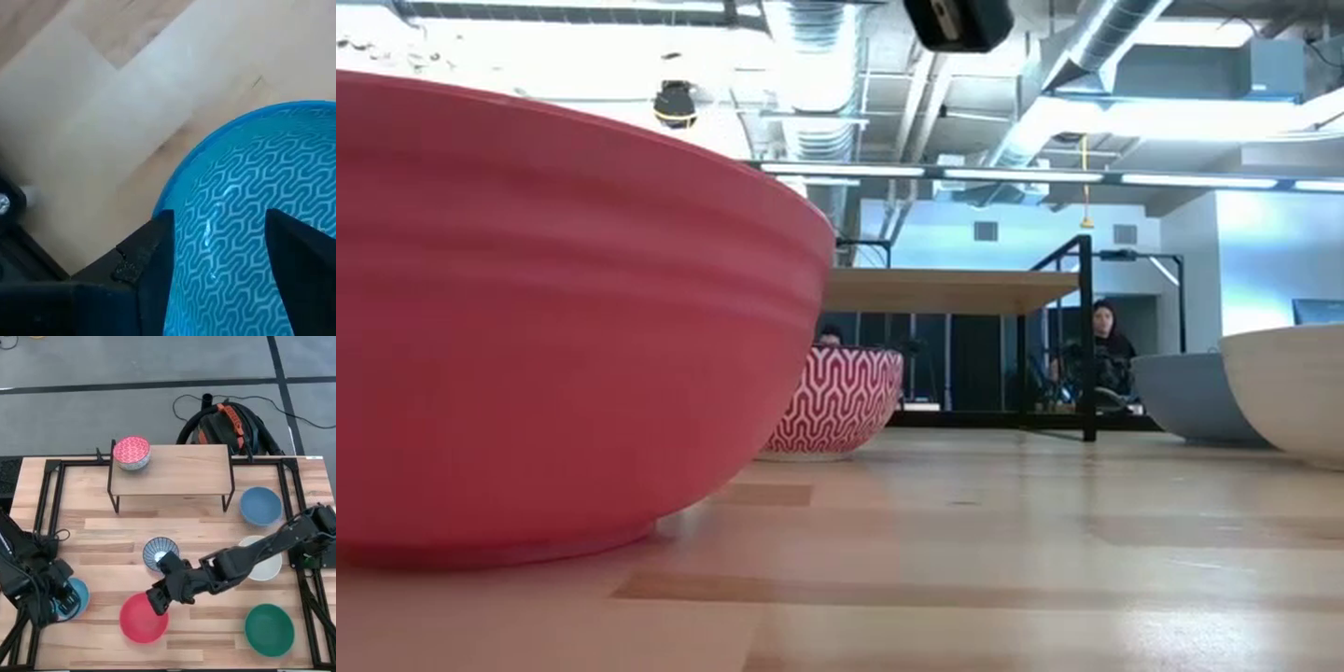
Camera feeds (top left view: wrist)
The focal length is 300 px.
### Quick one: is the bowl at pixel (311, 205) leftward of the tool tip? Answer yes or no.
no

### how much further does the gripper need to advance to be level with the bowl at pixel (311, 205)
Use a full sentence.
Projected onto the approach axis, the distance from the fingertips to the bowl at pixel (311, 205) comes to 1.3 in.

